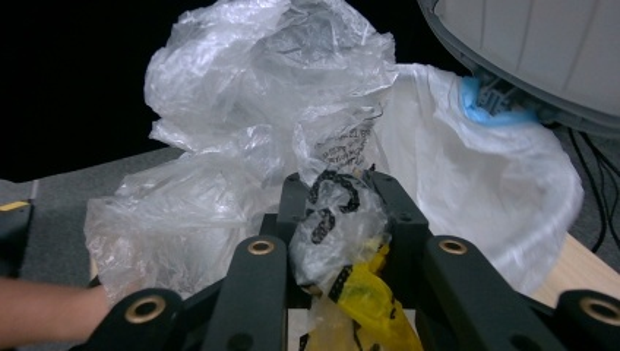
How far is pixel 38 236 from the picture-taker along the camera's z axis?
4.006 ft

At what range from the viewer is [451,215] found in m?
0.30

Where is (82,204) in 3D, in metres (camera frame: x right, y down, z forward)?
(-0.946, 0.121, 1.316)

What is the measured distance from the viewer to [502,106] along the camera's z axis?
225 mm

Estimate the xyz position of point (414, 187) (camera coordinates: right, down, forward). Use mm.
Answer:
(111, 14, 337)

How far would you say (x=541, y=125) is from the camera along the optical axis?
21.3 cm

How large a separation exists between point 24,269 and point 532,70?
5.067ft

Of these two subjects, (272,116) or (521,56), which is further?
(521,56)

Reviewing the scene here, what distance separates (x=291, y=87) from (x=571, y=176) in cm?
17.1

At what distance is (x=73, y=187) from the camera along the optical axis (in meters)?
1.38

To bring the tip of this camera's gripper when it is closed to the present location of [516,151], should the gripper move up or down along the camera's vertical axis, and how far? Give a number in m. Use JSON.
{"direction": "up", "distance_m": 0.022}

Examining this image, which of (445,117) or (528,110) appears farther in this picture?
(445,117)

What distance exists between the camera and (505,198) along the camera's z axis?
0.751ft

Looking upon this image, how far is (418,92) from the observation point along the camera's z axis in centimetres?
27.6

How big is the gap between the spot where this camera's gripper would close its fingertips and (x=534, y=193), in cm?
15.7

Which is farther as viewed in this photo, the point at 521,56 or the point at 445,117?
the point at 445,117

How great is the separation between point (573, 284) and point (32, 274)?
1.51 meters

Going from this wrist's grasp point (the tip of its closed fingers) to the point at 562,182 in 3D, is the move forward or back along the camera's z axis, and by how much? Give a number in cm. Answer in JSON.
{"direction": "forward", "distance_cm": 7.0}

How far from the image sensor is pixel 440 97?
0.834 ft

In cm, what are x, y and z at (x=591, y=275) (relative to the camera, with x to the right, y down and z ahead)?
(35.0, 12.5, 39.1)

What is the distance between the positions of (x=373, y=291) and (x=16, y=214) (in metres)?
1.72

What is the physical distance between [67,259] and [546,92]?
4.757ft

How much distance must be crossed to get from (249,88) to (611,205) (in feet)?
5.22

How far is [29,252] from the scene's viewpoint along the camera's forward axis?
1.18 metres

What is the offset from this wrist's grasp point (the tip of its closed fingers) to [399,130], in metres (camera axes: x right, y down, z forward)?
(0.079, -0.050, 0.196)

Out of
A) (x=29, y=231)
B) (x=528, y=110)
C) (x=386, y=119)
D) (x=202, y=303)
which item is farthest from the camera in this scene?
(x=29, y=231)

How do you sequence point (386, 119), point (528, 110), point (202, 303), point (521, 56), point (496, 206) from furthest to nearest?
point (386, 119)
point (496, 206)
point (528, 110)
point (521, 56)
point (202, 303)
